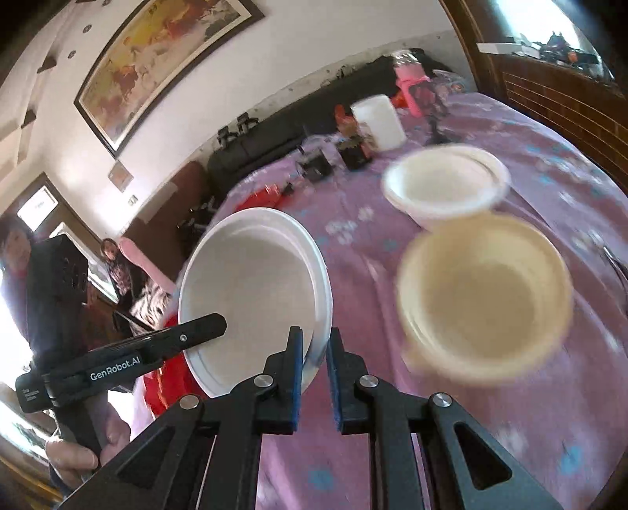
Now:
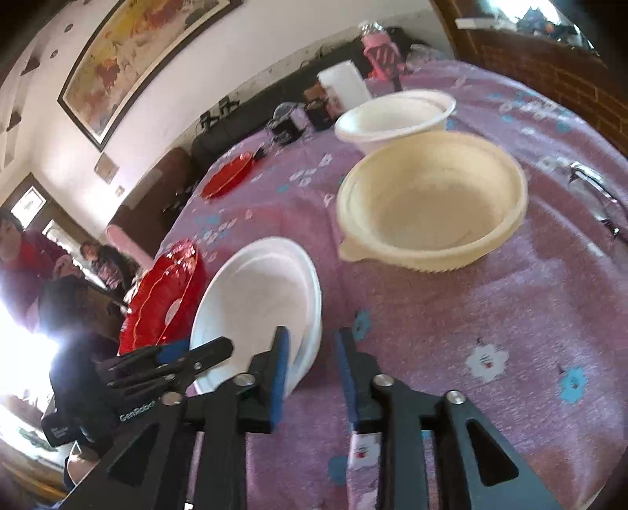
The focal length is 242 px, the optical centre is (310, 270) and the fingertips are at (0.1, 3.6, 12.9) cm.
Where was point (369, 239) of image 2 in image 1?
[433, 349]
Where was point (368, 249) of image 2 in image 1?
[432, 362]
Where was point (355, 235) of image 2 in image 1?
[418, 338]
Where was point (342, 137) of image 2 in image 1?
[394, 203]
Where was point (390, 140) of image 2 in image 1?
[450, 220]
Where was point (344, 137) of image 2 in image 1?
[395, 203]
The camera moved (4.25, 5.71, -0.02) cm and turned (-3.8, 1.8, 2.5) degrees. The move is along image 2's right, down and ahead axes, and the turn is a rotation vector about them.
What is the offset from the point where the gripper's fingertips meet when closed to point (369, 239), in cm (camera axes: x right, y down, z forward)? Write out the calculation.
Match in image 1: (433, 349)
Lens distortion: too large to triangulate
Estimated depth ≈ 14.7 cm
Right of the camera = (x − centre x) × depth / focal length = (369 − 310) × 14.7 / 242 = 3.6 cm
Down from the camera = (y − centre y) × depth / focal length = (239 − 270) × 14.7 / 242 = -1.9 cm
From the fingertips = (right, down, depth) − fingertips = (3.6, -1.9, 14.7) − (0.1, 3.6, 12.9) = (3.5, -5.5, 1.8) cm
Between the fingers? no
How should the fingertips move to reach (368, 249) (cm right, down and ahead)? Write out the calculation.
Match in image 1: (432, 362)
Lens distortion: too large to triangulate
Estimated depth ≈ 14.1 cm
Right of the camera = (x − centre x) × depth / focal length = (368 − 310) × 14.1 / 242 = 3.4 cm
Down from the camera = (y − centre y) × depth / focal length = (249 − 270) × 14.1 / 242 = -1.2 cm
From the fingertips = (right, down, depth) − fingertips = (3.4, -1.2, 14.1) − (0.1, 3.6, 12.9) = (3.3, -4.8, 1.2) cm
Between the fingers? no
